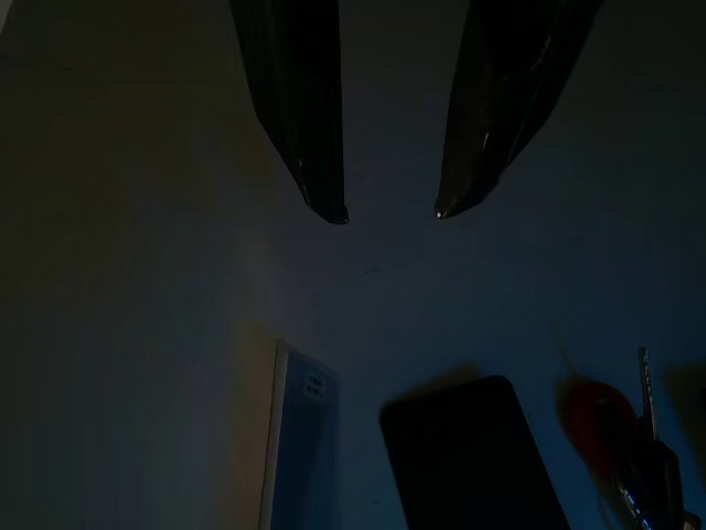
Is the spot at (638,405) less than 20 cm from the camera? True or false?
True
